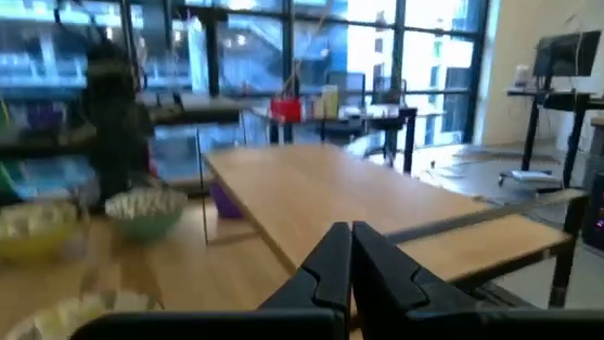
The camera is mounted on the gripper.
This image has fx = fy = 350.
> Estimate depth: pixel 569,108.
1: 1.36 metres
2: 2.29 metres
2
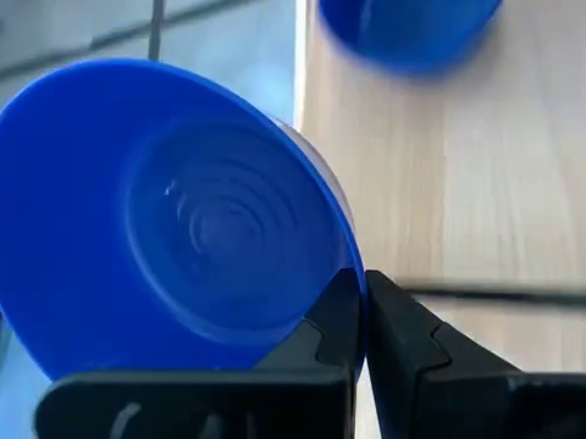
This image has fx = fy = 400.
> Estimate depth: pixel 53,261.
1: 0.03 metres
2: 0.07 metres
3: 0.14 metres
4: 0.02 metres
3
